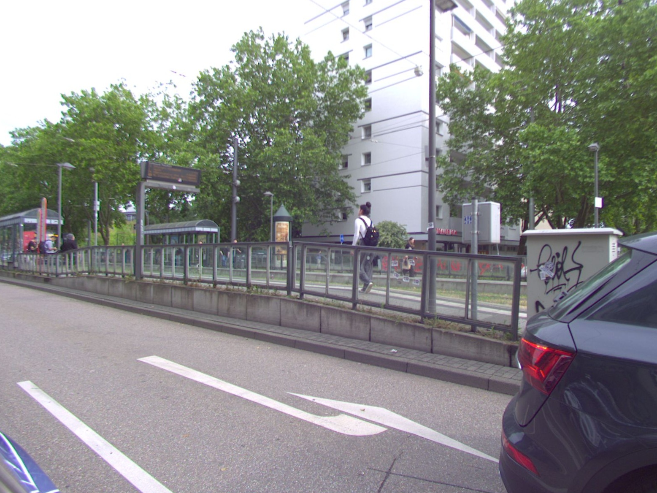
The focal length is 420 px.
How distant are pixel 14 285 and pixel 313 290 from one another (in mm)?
17418

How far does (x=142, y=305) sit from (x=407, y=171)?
1297 inches

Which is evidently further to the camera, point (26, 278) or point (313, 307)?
point (26, 278)

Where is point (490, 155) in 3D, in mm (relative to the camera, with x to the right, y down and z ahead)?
(12704, -6901, 32376)

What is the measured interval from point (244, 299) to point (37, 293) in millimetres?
11613

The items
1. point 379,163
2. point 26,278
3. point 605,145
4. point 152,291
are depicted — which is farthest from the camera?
point 379,163

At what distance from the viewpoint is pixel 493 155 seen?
32.5 meters

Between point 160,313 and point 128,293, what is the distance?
10.2 feet

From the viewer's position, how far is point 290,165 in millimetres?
35288

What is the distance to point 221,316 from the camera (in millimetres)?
8458

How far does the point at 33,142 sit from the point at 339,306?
60.6m

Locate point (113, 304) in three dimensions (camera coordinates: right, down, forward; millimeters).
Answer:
(-5587, 1468, 11276)

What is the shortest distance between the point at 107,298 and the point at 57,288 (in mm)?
5390

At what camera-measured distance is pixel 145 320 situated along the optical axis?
9283 millimetres

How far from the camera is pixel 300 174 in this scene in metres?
34.3

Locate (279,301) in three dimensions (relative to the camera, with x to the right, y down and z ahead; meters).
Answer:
(-0.82, 0.92, 7.31)

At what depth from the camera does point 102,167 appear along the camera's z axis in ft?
132

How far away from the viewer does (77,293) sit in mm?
13893

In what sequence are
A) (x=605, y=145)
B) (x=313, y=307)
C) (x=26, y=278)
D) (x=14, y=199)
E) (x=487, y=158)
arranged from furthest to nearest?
(x=14, y=199)
(x=487, y=158)
(x=605, y=145)
(x=26, y=278)
(x=313, y=307)

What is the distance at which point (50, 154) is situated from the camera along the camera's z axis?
48.7 meters

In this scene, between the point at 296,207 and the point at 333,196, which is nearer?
the point at 296,207

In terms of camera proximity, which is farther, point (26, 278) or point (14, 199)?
point (14, 199)

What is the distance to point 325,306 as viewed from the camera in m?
6.58
